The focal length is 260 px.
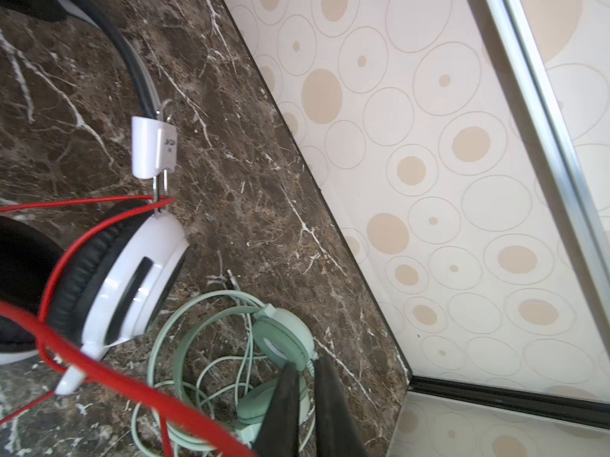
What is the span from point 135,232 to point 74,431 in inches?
10.39

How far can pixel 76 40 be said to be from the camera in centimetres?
36.0

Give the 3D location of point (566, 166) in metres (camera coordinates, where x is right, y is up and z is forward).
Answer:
(0.376, 0.084, 0.362)

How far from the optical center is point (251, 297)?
39.2 centimetres

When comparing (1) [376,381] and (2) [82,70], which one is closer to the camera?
(2) [82,70]

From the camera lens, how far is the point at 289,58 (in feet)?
1.871

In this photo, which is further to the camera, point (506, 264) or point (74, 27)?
point (506, 264)

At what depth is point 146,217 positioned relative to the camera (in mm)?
173

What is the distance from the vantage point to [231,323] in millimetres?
411

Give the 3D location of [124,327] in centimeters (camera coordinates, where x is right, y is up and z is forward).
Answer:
(-11.6, -5.9, 16.6)

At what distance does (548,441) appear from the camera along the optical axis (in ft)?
1.658

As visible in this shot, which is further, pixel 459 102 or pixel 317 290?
pixel 317 290

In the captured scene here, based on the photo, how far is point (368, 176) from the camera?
23.03 inches

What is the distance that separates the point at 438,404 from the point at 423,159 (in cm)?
60.2

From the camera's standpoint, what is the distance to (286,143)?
59.5cm

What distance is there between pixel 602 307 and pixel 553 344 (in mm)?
117

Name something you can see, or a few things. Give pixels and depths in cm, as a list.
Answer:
- mint-green headphones (281,339): 36.5 cm

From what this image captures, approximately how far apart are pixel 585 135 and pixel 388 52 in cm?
31.9
